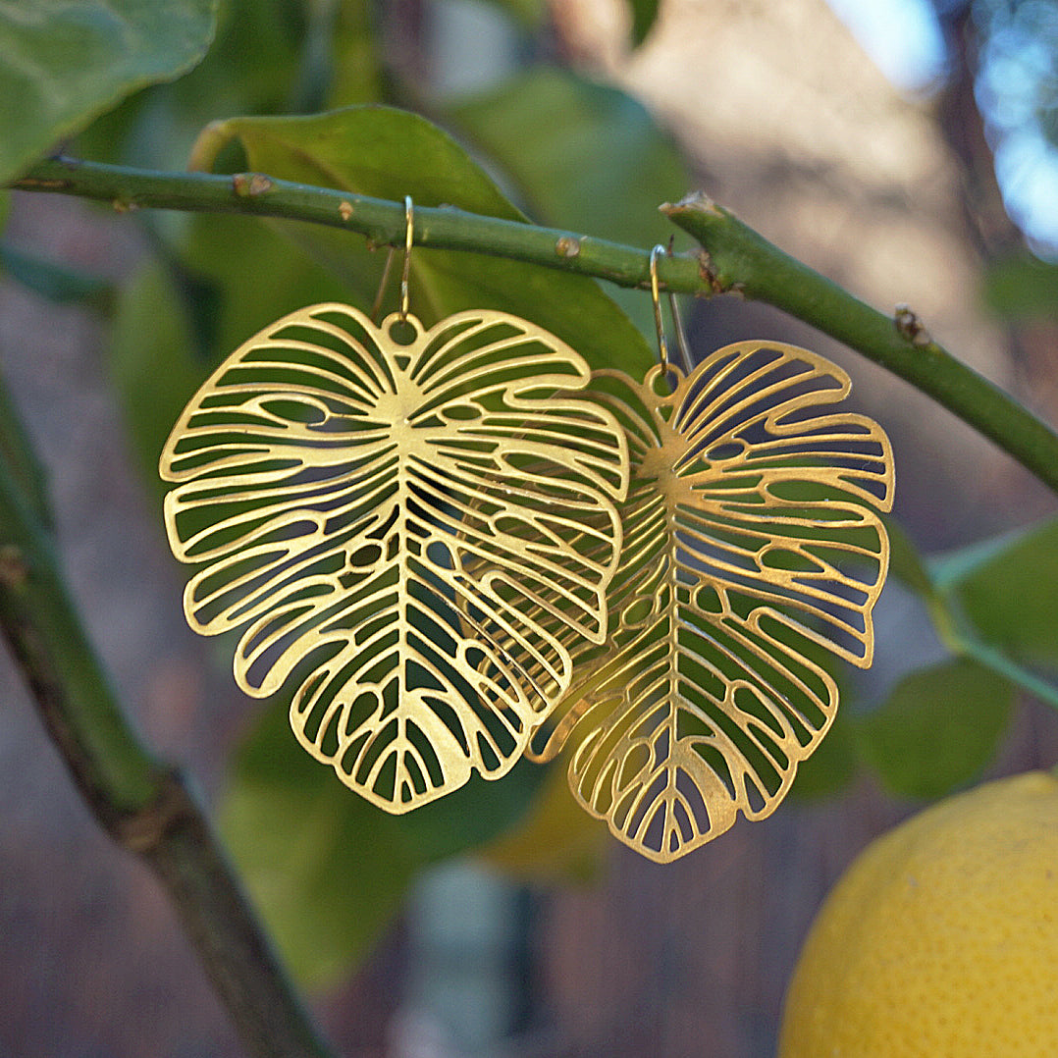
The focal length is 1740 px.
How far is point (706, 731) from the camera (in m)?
0.174
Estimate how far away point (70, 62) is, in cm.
13.5
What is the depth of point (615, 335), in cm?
17.1
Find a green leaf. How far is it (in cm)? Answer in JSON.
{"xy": [429, 184], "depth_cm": 17.0}
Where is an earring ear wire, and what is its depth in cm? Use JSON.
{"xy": [674, 315], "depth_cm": 17.3}
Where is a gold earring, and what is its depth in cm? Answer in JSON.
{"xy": [724, 591], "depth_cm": 17.0}
